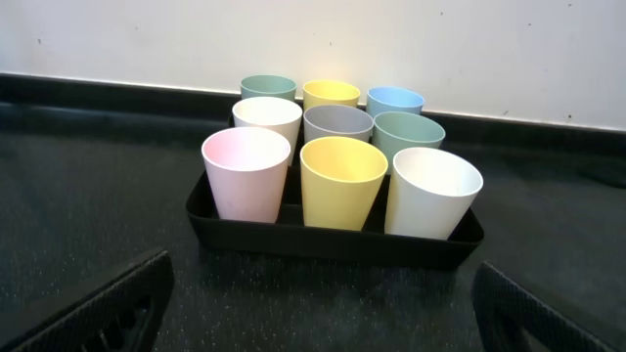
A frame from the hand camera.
**Question:** What's the straight distance from the yellow cup at x=342, y=183 over to the tray at x=333, y=245? Use a full sentence.
**Answer:** In the real scene, the yellow cup at x=342, y=183 and the tray are separated by 2.4 inches, point to point.

**Question:** From this photo, how wide is the pink cup at x=246, y=174? Use a full sentence.
**Answer:** The pink cup at x=246, y=174 measures 2.6 inches across.

**Question:** In the real world, how wide is the yellow cup at x=342, y=183? Use a full sentence.
**Answer:** The yellow cup at x=342, y=183 is roughly 2.7 inches across.

**Question:** Can you tell how far the yellow cup at x=342, y=183 is from the camera? Use a full sentence.
**Answer:** Measured from the camera, the yellow cup at x=342, y=183 is 9.9 inches away.

**Question:** Camera-to-tray range? Use a full sentence.
**Answer:** Along the camera's viewing axis, the tray is 11.0 inches out.

